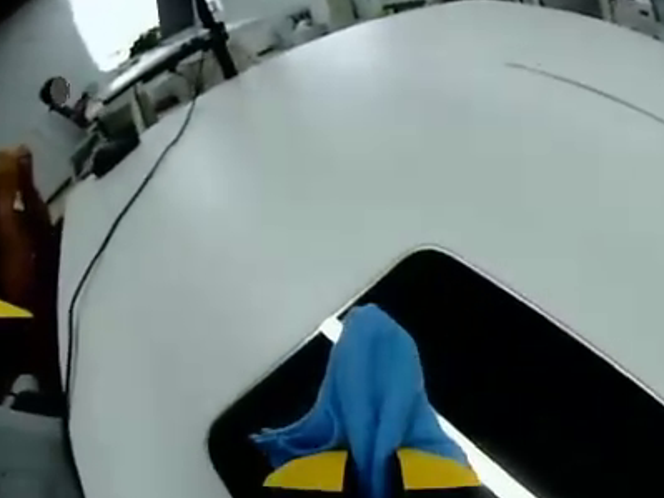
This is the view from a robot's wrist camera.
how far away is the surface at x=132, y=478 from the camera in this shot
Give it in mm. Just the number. 131
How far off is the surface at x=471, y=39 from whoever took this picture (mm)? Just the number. 457
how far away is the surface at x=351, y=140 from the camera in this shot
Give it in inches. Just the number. 11.2
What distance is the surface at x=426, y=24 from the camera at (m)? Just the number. 0.583
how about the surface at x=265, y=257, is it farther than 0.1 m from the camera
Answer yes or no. yes
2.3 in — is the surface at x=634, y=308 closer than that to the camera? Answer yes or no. no
